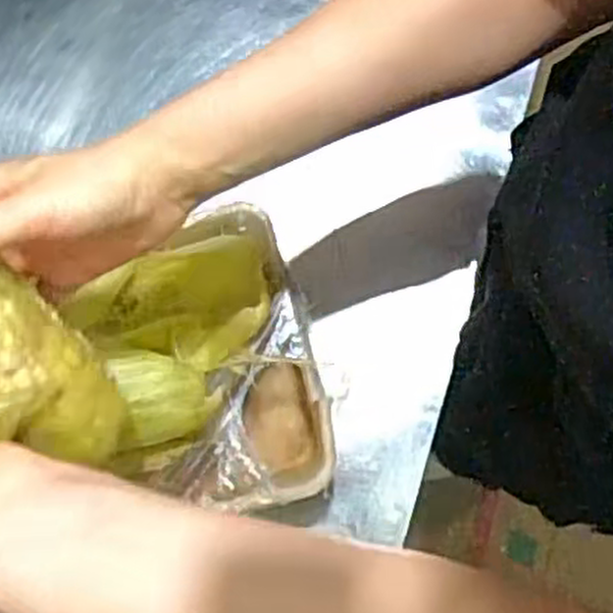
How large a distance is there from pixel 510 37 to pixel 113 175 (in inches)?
7.75

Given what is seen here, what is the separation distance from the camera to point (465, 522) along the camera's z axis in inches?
24.97

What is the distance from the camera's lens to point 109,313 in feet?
1.868

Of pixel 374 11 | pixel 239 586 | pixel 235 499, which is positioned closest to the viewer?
pixel 239 586

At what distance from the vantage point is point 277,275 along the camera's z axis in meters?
0.565

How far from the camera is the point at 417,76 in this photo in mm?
356

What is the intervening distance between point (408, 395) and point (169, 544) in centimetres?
35.1

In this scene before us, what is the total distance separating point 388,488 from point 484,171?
269 mm

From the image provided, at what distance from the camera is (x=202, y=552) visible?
31.8cm

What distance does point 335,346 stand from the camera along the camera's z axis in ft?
2.102

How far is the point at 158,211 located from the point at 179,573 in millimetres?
157

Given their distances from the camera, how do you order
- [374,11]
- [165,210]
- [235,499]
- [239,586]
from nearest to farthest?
[239,586], [374,11], [165,210], [235,499]

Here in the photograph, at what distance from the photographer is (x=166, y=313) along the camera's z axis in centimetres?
55.1

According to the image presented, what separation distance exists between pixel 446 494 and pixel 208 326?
238 millimetres

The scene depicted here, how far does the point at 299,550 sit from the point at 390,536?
1.061 feet

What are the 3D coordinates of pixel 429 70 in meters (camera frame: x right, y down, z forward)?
(0.059, -0.114, 0.354)

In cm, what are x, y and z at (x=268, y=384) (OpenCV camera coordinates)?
(-2.9, 5.8, 64.9)

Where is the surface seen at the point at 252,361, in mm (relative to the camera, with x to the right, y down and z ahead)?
(-35, 33, 549)

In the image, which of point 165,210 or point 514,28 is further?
point 165,210

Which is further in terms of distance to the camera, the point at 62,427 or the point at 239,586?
the point at 62,427

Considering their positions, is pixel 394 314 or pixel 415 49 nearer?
pixel 415 49

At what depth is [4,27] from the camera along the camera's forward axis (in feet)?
2.432

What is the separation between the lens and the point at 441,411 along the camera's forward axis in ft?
2.104
